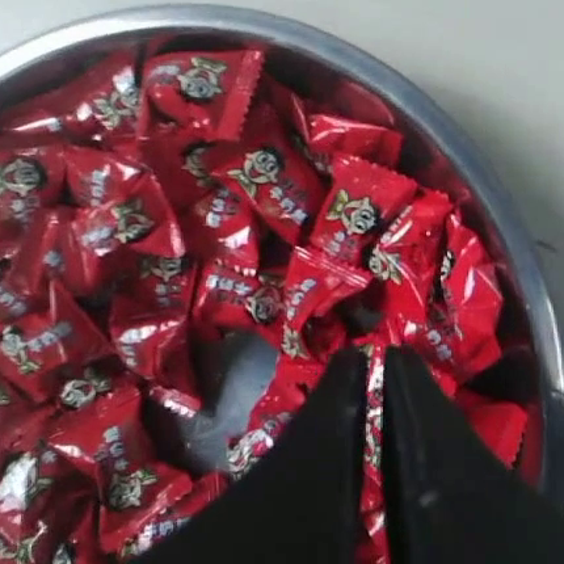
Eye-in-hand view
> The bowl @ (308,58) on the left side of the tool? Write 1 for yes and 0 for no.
1
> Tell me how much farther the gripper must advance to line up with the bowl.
~9.1 cm.
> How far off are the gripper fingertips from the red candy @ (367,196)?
~8.3 cm.
